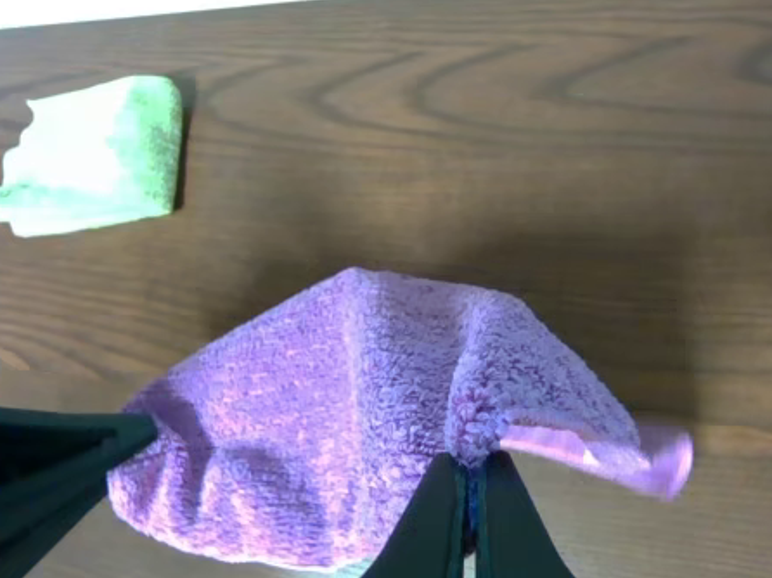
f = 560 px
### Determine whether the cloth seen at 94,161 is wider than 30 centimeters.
no

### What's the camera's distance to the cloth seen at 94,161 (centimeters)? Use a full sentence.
The cloth seen at 94,161 sits 45.5 centimeters from the camera.

